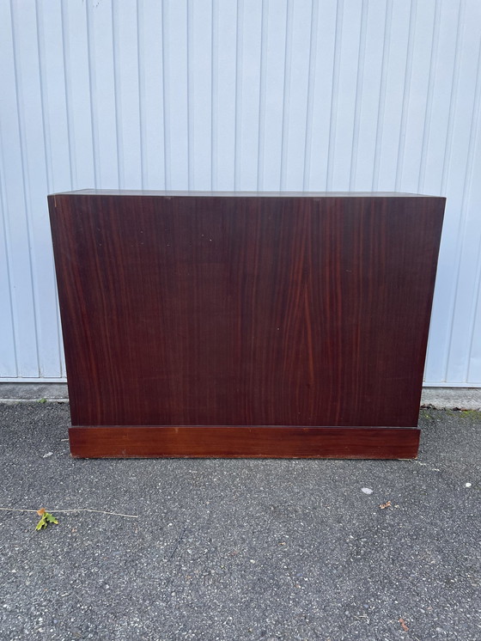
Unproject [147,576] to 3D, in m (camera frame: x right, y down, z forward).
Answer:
(-0.33, 0.90, 1.75)

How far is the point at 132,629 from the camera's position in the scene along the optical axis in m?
1.54

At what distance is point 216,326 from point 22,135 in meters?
1.65

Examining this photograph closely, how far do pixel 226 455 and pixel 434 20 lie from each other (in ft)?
8.40

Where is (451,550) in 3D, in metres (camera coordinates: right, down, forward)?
(0.81, 0.88, 1.90)

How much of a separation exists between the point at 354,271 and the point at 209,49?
1.50 m

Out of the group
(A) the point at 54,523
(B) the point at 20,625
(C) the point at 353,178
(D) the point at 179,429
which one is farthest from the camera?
(C) the point at 353,178

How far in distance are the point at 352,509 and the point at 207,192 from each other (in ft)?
5.31

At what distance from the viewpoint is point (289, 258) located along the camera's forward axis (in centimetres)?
223

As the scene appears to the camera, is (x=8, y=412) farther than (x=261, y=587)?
Yes

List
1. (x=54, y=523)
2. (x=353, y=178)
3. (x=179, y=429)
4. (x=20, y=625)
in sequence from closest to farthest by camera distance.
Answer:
1. (x=20, y=625)
2. (x=54, y=523)
3. (x=179, y=429)
4. (x=353, y=178)

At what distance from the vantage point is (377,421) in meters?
2.43

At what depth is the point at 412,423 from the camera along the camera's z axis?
2447 millimetres

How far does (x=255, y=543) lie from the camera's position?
1910 millimetres

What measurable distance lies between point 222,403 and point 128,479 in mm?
559

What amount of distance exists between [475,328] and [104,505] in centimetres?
237

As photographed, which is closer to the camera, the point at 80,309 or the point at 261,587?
the point at 261,587

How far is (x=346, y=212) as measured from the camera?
2182 mm

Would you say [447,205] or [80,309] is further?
[447,205]

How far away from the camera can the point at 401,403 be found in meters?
2.41

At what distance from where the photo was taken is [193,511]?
2.09 meters

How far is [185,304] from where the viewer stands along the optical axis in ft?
7.51

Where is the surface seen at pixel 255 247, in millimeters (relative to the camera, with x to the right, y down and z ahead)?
(67, -326, 2223)
